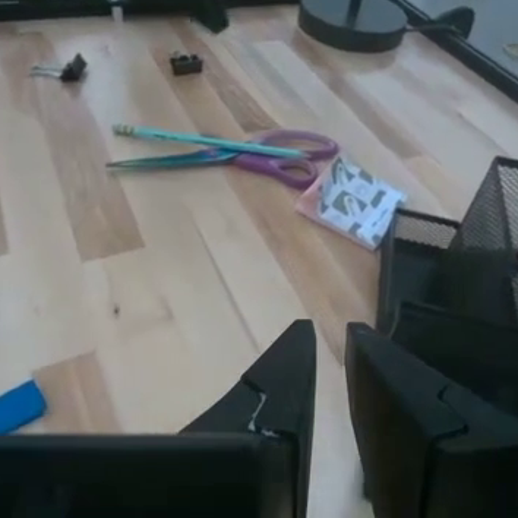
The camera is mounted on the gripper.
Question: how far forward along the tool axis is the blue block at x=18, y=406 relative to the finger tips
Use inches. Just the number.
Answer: 4.7

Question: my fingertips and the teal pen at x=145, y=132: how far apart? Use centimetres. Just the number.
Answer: 39.0

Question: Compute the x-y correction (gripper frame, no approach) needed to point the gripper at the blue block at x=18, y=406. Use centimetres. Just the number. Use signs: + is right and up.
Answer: (-15.9, -11.3)

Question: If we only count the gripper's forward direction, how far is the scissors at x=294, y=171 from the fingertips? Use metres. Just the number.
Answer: 0.346

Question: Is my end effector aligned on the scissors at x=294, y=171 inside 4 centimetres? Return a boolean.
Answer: True

